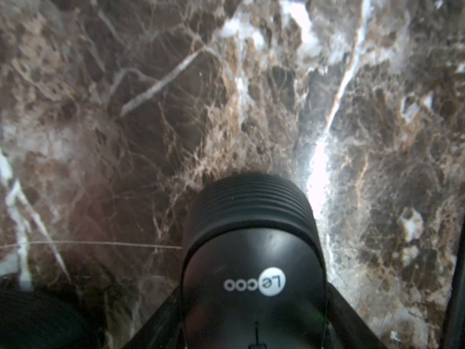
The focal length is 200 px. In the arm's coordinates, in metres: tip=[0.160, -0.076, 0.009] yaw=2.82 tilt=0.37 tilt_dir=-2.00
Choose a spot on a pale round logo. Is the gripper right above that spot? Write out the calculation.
Pale round logo: pixel (272, 282)
Spot straight below the gripper: (254, 291)
Offset right in the image ≈ 0.005 m
Offset up in the image ≈ 0.021 m
Image right, in the arm's axes = (cos(yaw), sin(yaw)) = (cos(2.82), sin(2.82)) = (-0.949, 0.316)
Image up, in the arm's axes = (-sin(yaw), cos(yaw)) = (-0.316, -0.949)
Move = offset right × image right + offset up × image up = 0.005 × (-0.949, 0.316) + 0.021 × (-0.316, -0.949) = (-0.011, -0.018) m
New position = tip + move = (0.160, -0.076) + (-0.011, -0.018) = (0.149, -0.094) m
Distance to move = √((-0.011)² + (-0.018)²) = 0.021 m
Lined up (within 0.02 m)? 0.021 ≥ 0.02, so no
